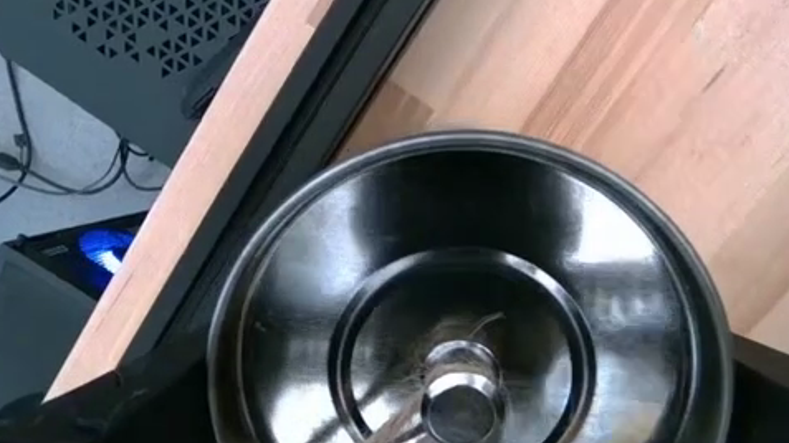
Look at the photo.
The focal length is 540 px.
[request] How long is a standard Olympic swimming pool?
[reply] 50 metres
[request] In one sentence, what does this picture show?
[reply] A shiny, round metal object with a raised centre is seen up close over a wooden surface, with dark equipment and cables off to the left.
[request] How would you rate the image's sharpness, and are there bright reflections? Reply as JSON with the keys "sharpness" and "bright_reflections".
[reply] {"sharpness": "somewhat soft", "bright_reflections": true}
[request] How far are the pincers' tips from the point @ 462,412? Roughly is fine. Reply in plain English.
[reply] Around 3 cm, I'd say.
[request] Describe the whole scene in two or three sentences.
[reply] A round, polished metal item with concentric rings fills the lower part of the view, in front of a light wooden surface made of joined strips. A black band and a strip of wood run diagonally on the left. Beyond them are a dark panel with triangular holes, some loose cables and a glowing blue light.
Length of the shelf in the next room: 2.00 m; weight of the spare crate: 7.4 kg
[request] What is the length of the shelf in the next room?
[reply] 2.00 m
